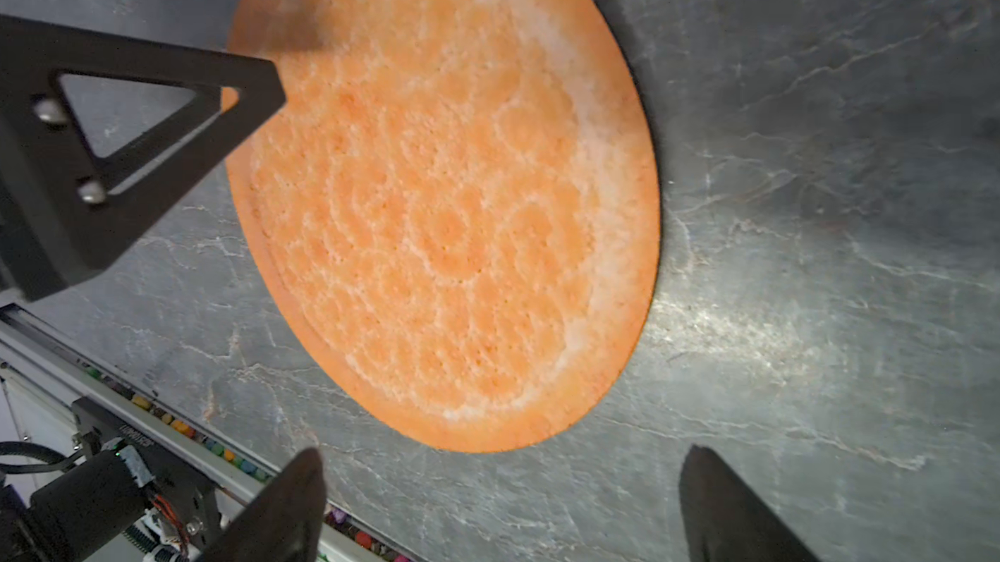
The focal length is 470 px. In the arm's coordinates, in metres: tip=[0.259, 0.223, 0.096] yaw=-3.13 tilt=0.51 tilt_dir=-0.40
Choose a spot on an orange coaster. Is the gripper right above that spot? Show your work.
Orange coaster: pixel (443, 187)
Spot straight below the gripper: (607, 312)
Offset right in the picture ≈ -0.065 m
Offset up in the picture ≈ 0.036 m
Picture right, in the arm's axes = (cos(yaw), sin(yaw)) = (cos(-3.13), sin(-3.13)) = (-1.000, -0.012)
Picture up, in the arm's axes = (-sin(yaw), cos(yaw)) = (0.012, -1.000)
Move = offset right · picture right + offset up · picture up = -0.065 · (-1.000, -0.012) + 0.036 · (0.012, -1.000) = (0.065, -0.035) m
New position = tip + move = (0.259, 0.223) + (0.065, -0.035) = (0.324, 0.188) m
Length of the move = √(0.065² + (-0.035)²) = 0.074 m
Lined up (within 0.02 m)? 0.074 ≥ 0.02, so no
